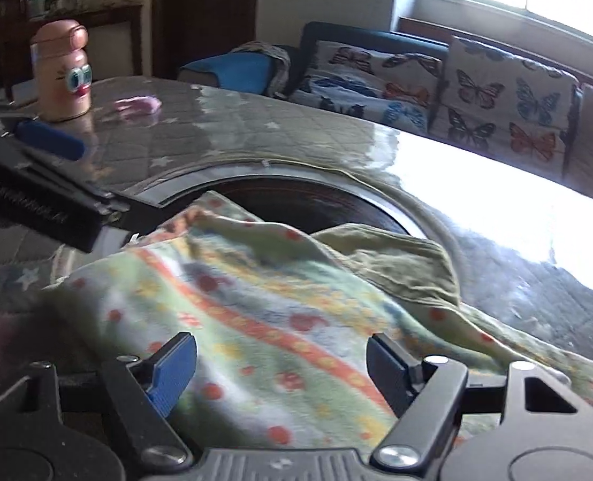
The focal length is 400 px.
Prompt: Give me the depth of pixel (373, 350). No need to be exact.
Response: ~12 centimetres

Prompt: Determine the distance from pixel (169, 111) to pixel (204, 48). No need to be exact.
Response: ~232 centimetres

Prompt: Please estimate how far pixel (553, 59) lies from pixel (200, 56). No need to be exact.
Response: ~236 centimetres

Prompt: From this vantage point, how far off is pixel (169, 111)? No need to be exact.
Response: ~55 centimetres

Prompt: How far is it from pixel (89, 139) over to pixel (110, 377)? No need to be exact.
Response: ~46 centimetres

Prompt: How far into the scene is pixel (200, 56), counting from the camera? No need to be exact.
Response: ~255 centimetres

